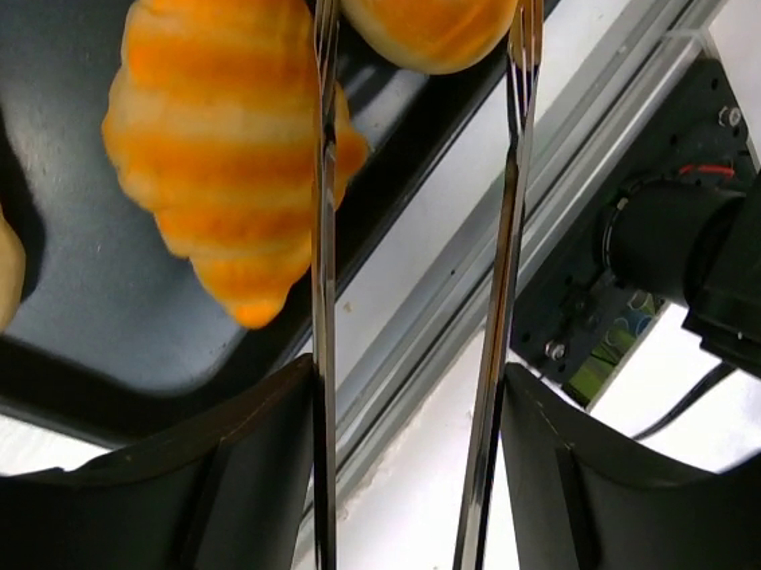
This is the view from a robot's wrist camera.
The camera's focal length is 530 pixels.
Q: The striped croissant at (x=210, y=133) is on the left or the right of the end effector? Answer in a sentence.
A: The striped croissant at (x=210, y=133) is positioned to the gripper's left.
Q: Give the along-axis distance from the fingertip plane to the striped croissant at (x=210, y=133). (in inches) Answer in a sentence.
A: Depth-wise, along the approach, the striped croissant at (x=210, y=133) lies in front of the fingers by 2.2 in.
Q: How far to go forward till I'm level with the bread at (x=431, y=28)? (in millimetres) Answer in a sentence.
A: Along where the gripper points, the separation between its tips and the bread at (x=431, y=28) is 106 mm.
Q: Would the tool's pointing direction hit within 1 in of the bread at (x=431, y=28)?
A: No.
